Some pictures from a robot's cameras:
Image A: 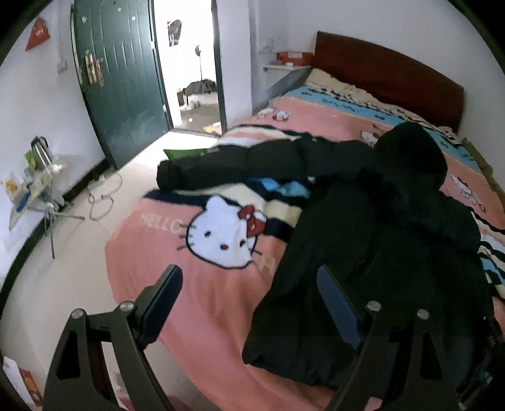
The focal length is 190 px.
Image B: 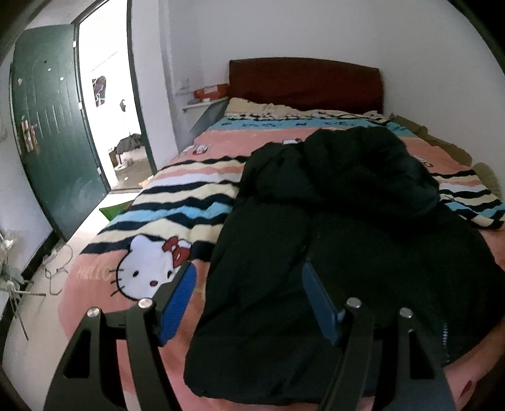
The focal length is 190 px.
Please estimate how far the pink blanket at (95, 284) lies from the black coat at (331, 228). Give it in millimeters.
387

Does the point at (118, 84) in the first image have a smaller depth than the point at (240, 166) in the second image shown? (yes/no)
no

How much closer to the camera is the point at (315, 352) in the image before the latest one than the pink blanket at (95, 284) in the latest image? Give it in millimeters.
83

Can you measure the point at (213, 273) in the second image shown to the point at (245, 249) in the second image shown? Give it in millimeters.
51

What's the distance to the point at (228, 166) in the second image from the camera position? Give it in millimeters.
564

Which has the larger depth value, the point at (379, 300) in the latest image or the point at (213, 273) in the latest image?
point at (213, 273) in the latest image

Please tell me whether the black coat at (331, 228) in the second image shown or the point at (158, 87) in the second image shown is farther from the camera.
point at (158, 87) in the second image shown

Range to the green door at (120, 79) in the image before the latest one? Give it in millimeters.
1047

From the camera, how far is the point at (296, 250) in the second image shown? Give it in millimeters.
223

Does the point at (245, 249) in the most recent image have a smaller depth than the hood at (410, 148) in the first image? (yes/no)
yes

